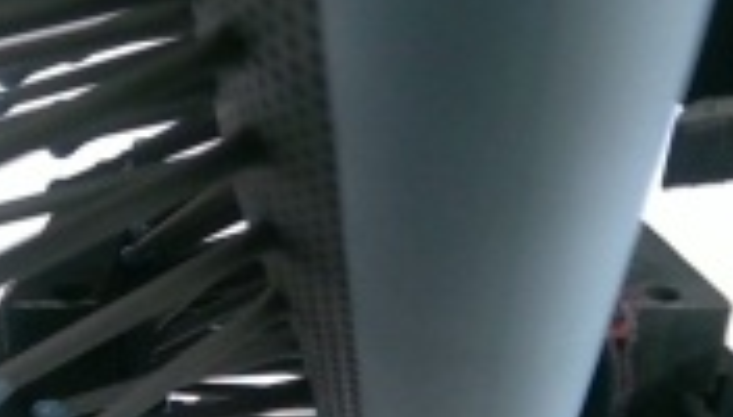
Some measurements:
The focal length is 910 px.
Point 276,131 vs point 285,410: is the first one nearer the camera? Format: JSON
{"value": true}
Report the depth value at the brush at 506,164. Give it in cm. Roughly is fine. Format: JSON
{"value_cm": 5}
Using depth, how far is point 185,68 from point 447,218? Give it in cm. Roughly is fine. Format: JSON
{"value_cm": 2}
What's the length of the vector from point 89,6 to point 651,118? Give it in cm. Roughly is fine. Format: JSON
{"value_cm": 4}
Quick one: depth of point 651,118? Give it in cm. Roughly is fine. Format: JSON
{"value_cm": 5}
